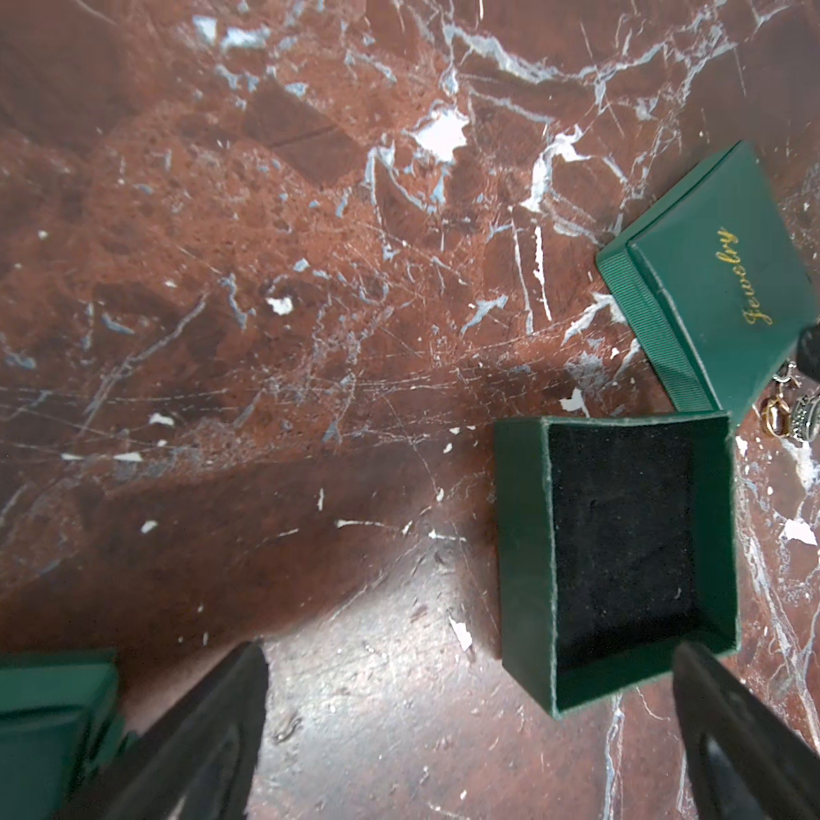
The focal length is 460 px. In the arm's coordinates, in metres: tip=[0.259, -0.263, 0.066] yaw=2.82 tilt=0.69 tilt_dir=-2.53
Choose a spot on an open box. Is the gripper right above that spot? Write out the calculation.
Open box: at (614, 548)
Going straight down, the gripper lands at: (394, 591)
Offset right in the image ≈ 0.076 m
Offset up in the image ≈ 0.009 m
Image right, in the arm's axes = (cos(yaw), sin(yaw)) = (cos(2.82), sin(2.82)) = (-0.949, 0.316)
Image up, in the arm's axes = (-sin(yaw), cos(yaw)) = (-0.316, -0.949)
Move = offset right × image right + offset up × image up = 0.076 × (-0.949, 0.316) + 0.009 × (-0.316, -0.949) = (-0.075, 0.015) m
New position = tip + move = (0.259, -0.263) + (-0.075, 0.015) = (0.184, -0.248) m
Length of the move = √((-0.075)² + 0.015²) = 0.076 m
Lined up (within 0.02 m)? 0.076 ≥ 0.02, so no
